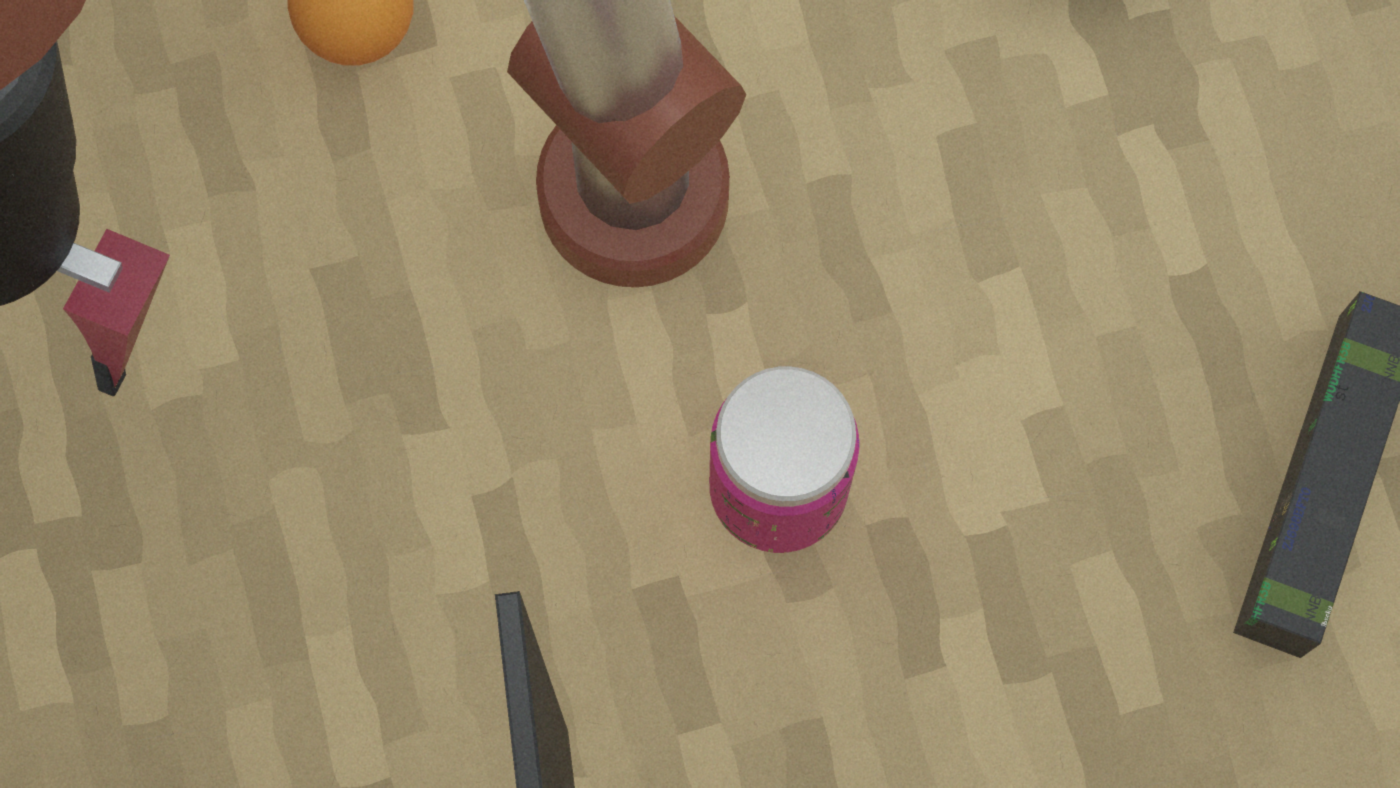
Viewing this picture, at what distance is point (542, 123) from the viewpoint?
1328 mm

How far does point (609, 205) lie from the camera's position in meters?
1.245

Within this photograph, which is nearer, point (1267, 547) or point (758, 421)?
point (758, 421)

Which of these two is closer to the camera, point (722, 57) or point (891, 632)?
point (891, 632)

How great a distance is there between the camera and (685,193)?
4.201 feet

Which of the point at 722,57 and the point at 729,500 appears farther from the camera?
the point at 722,57

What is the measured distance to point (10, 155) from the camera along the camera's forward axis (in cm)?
70.6

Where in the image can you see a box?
[1327, 481]

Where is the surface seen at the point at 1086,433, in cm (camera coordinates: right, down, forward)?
(19.9, 2.0, 128.3)

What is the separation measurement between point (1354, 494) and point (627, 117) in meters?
0.410

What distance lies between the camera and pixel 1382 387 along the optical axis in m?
1.245

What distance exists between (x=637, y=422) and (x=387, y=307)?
14.5 cm

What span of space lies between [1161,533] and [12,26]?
0.769m

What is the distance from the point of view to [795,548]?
1.254 m

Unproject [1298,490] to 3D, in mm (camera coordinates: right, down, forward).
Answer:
(295, 48, 1230)

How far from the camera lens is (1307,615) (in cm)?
121.4

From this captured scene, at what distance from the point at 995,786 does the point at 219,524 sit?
412 millimetres

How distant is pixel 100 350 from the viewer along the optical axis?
2.794 feet
